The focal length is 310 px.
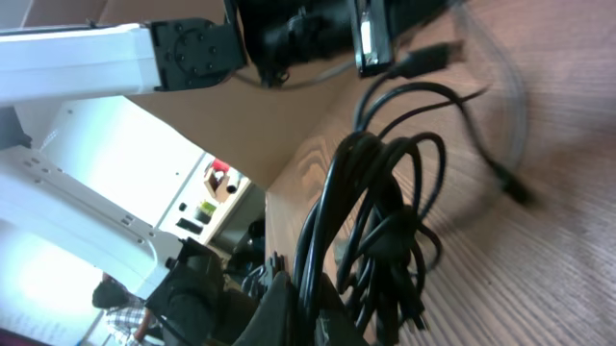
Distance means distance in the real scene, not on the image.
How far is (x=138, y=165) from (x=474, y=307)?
2.480 m

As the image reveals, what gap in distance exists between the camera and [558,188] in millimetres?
204

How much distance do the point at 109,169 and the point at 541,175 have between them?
8.548 feet

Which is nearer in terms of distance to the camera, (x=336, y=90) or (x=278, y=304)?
(x=278, y=304)

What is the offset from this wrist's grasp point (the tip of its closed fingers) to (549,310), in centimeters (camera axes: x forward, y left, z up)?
(7.7, -13.6, -4.2)

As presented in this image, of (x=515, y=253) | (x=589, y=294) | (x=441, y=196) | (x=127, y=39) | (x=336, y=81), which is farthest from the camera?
(x=336, y=81)

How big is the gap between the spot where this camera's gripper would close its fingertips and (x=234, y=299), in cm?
31.5

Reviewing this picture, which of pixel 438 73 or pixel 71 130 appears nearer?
pixel 438 73

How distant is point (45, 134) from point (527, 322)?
9.267 feet

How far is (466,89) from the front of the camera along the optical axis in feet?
1.154

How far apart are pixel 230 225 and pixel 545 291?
2194 millimetres

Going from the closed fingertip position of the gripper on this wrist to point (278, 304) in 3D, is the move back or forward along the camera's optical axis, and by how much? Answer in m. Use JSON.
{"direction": "back", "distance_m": 0.024}

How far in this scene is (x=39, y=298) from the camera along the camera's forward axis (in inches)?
99.03

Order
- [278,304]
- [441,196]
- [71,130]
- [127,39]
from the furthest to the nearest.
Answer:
[71,130] → [441,196] → [127,39] → [278,304]

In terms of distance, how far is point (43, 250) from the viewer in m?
2.425

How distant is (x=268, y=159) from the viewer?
2.920ft

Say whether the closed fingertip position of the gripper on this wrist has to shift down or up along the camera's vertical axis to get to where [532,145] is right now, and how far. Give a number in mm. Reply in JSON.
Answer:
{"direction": "up", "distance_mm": 56}

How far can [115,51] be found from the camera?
0.850 feet

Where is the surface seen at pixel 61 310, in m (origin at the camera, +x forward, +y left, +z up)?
(2.562, 2.022, -1.151)

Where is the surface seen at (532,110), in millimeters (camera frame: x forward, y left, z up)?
(256, -189, 52)

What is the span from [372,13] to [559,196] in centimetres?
17.5

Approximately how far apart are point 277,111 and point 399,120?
46.4 centimetres

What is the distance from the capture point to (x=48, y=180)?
29.8cm

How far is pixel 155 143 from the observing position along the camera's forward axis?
2.266m

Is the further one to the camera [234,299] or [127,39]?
[234,299]

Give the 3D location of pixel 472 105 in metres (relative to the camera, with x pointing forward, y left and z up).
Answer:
(0.328, -0.177, 0.071)

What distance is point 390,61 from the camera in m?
0.228
